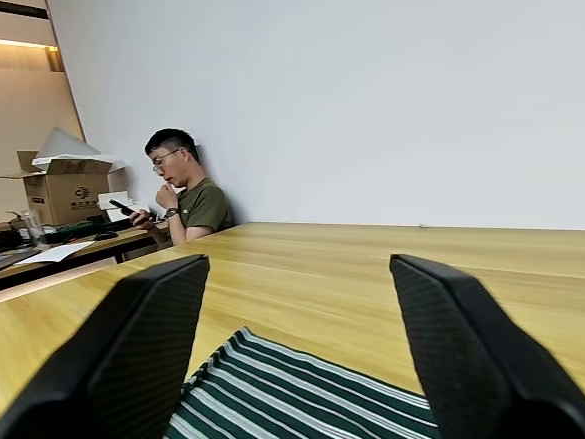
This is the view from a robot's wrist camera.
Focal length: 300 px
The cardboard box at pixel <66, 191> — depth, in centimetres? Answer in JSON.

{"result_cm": 151.2}

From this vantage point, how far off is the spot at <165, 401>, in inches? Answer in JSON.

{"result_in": 2.9}

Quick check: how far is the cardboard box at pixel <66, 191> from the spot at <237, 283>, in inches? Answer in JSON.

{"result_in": 52.9}

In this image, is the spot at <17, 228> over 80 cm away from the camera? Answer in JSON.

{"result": true}

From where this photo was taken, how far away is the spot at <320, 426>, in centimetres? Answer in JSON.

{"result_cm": 26.1}

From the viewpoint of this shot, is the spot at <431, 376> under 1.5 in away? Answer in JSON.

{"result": false}

